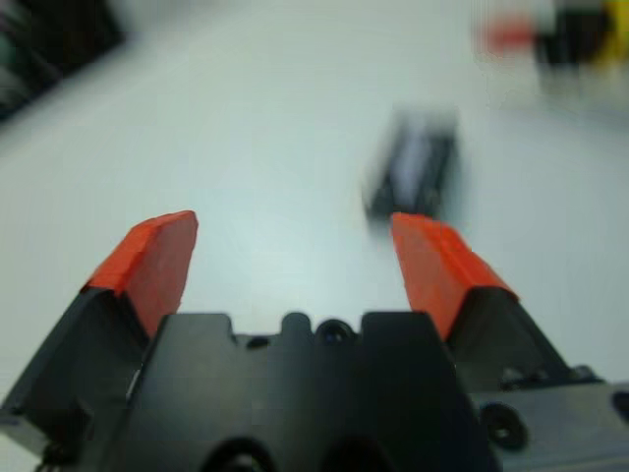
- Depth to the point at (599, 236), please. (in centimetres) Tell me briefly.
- The point at (599, 236) lies at roughly 19.5 centimetres from the camera.
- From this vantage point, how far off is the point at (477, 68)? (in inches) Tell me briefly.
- The distance from the camera to the point at (477, 68) is 13.0 inches.
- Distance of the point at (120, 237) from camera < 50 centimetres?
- Yes.
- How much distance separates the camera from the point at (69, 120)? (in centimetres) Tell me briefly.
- The point at (69, 120) appears at a camera distance of 40.4 centimetres.
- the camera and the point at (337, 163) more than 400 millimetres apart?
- No.
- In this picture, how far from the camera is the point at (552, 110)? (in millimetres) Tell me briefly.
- Looking through the camera, the point at (552, 110) is about 274 millimetres away.
